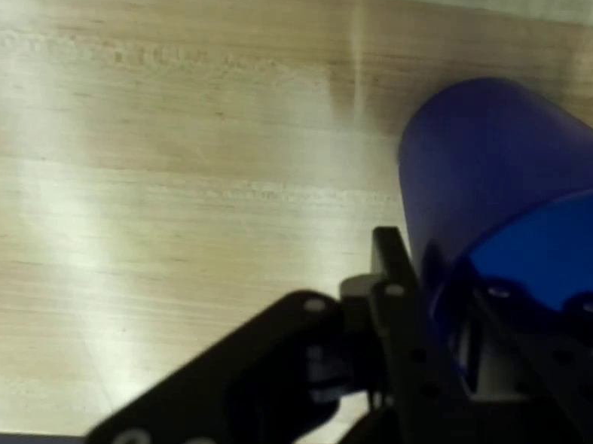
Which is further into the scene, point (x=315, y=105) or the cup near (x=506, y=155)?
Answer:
Point (x=315, y=105)
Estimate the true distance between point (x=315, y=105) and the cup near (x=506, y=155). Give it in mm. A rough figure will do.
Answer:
Roughly 85 millimetres
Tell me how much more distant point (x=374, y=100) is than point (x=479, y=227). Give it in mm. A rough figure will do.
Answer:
Roughly 78 millimetres
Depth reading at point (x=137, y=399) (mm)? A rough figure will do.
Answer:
Roughly 93 millimetres
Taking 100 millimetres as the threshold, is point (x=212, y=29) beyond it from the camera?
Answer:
Yes
